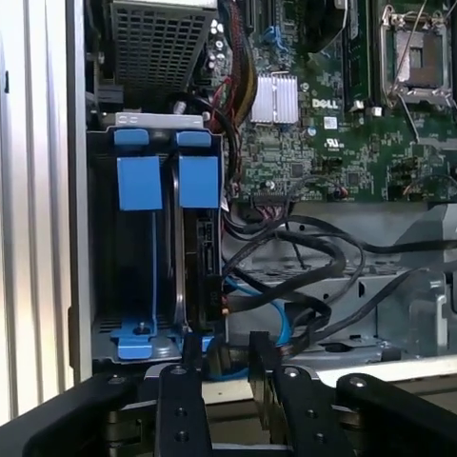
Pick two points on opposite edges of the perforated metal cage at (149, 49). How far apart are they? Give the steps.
Physical size ≈ 5.0 cm
Edges: (115, 46), (198, 54)
Size in the image = √((198 - 115)² + (54 - 46)²) = 83 px
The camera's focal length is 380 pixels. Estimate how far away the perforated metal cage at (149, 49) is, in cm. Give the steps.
Depth = focal length · physical size / size in the image = 380 · 5.0 / 83 = 22.9 cm
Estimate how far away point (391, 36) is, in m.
0.369
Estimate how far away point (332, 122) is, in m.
0.355
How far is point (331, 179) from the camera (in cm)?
35.7
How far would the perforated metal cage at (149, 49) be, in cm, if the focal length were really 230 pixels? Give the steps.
Depth = focal length · physical size / size in the image = 230 · 5.0 / 83 = 13.9 cm
